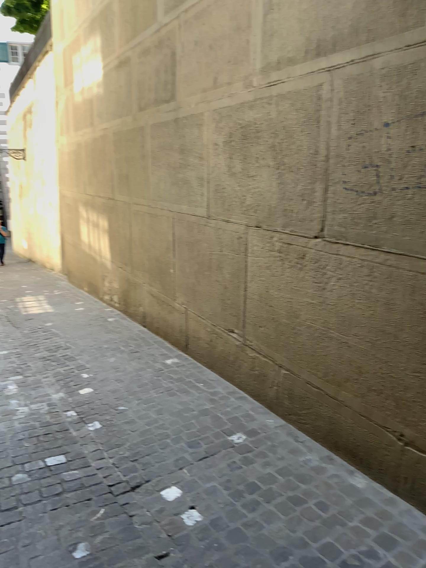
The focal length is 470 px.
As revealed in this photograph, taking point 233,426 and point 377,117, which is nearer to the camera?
point 377,117

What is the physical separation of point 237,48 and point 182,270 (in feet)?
6.45

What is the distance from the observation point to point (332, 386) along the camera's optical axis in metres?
2.70

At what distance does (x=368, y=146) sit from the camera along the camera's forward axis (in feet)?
7.53

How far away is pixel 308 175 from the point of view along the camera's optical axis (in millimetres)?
2709

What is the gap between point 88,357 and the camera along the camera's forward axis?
4672 mm

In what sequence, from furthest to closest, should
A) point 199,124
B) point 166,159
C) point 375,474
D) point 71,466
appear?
point 166,159 > point 199,124 > point 71,466 > point 375,474

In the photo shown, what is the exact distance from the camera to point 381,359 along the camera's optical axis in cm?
236

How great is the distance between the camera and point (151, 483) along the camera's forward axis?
2.59m

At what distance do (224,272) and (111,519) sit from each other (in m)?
1.97

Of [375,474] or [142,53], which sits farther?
[142,53]

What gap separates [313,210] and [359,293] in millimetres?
567

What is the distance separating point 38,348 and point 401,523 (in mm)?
3942

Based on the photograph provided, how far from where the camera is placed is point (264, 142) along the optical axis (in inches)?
121

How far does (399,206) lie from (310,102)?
850 millimetres

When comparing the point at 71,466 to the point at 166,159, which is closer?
the point at 71,466

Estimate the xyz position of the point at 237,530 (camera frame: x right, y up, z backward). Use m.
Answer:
(0.11, -1.16, -2.20)

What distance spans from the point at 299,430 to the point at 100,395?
1648 millimetres

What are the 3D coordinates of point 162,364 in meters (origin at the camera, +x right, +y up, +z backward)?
(-0.48, -0.75, -4.37)

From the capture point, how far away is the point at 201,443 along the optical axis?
117 inches

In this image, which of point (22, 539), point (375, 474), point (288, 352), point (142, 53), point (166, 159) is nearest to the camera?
point (22, 539)

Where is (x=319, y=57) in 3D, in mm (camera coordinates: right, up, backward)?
(565, 1202, -2529)

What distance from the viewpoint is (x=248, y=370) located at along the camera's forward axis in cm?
355
